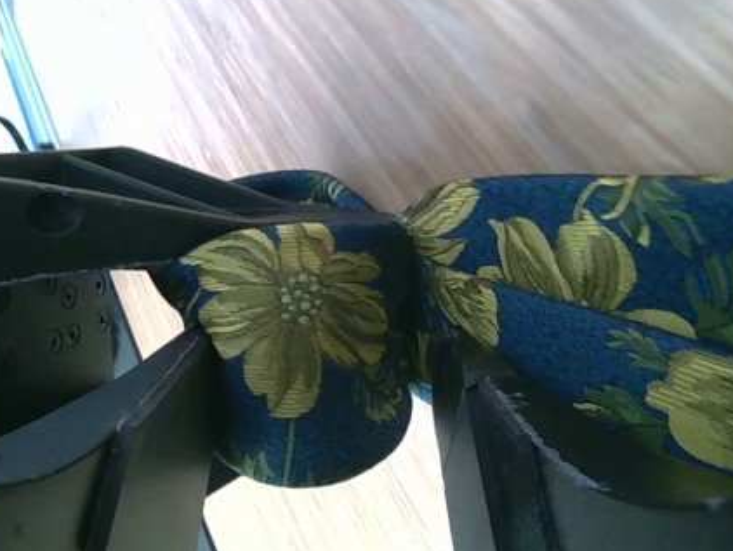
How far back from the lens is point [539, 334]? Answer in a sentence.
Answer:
Looking through the camera, point [539, 334] is about 115 mm away.
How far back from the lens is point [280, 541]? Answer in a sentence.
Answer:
Looking through the camera, point [280, 541] is about 284 mm away.
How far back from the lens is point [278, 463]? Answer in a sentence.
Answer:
Looking through the camera, point [278, 463] is about 129 mm away.
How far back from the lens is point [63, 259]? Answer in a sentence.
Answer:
Looking through the camera, point [63, 259] is about 121 mm away.
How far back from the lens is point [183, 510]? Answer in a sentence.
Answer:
Looking through the camera, point [183, 510] is about 109 mm away.
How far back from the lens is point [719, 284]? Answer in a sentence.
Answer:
Looking through the camera, point [719, 284] is about 92 mm away.
